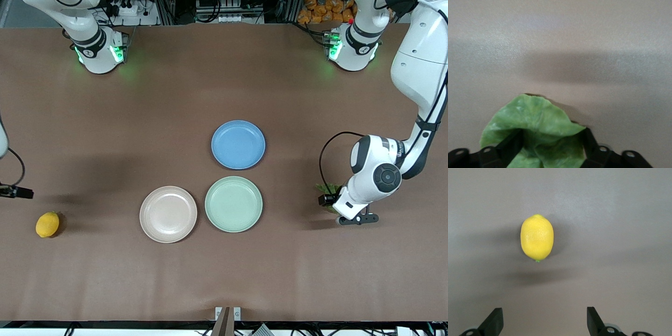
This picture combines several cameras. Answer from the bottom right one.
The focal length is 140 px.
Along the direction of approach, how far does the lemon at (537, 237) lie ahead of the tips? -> I'd say 0.099 m.
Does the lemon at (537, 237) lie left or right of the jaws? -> For the lemon at (537, 237), it's left.
